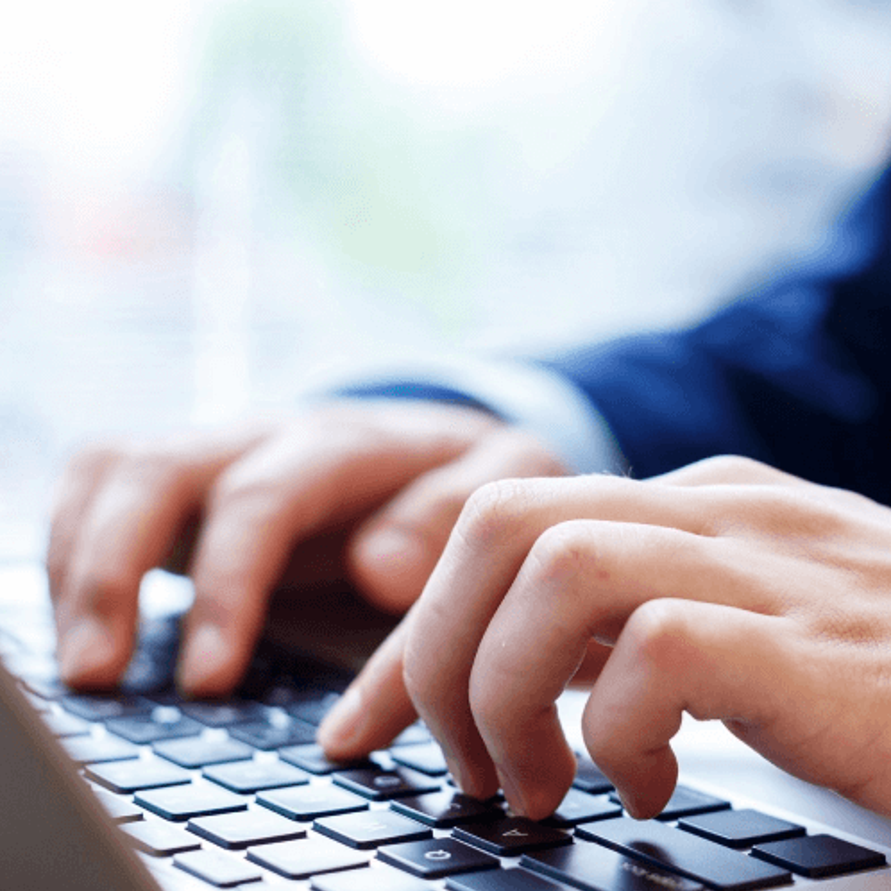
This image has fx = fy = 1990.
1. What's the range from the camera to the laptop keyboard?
35.3 cm.
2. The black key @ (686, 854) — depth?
33.7 cm.
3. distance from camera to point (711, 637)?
33.8 cm.
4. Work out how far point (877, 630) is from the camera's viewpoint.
36.9 cm.
